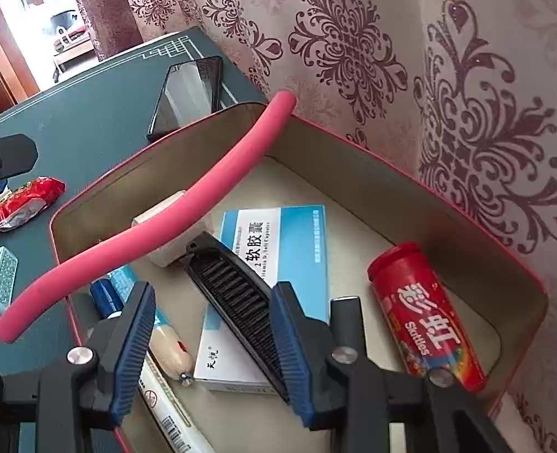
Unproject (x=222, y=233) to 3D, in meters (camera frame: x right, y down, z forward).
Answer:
(-0.034, 0.004, 0.203)

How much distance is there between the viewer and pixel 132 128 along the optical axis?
0.344 m

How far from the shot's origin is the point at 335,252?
21.5 cm

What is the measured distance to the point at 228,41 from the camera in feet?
1.488

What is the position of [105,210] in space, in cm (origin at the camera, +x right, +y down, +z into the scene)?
(-12.1, -1.0, 21.5)

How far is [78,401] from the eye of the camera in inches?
2.23

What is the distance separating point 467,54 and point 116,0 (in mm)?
963

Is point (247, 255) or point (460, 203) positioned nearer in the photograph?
point (460, 203)

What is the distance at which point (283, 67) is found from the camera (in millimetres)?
275

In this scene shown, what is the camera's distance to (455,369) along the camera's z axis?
0.130 metres

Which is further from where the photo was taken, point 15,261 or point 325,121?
point 325,121

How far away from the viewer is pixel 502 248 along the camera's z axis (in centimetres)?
13.6

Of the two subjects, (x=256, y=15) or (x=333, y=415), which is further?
(x=256, y=15)

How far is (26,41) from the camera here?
209.3cm

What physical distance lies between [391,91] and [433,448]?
229 mm

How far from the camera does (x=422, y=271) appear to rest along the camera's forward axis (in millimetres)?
165

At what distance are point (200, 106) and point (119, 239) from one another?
0.767 ft

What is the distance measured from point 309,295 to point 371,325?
0.043 metres

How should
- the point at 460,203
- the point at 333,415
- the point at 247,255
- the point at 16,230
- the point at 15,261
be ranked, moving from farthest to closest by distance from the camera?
1. the point at 16,230
2. the point at 15,261
3. the point at 247,255
4. the point at 460,203
5. the point at 333,415

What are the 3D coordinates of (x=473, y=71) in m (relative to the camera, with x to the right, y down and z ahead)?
(0.083, -0.059, 0.111)

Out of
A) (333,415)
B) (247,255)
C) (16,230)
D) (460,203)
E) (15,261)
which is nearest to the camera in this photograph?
(333,415)

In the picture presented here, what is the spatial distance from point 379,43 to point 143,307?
0.224 m

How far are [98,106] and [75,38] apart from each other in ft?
11.017
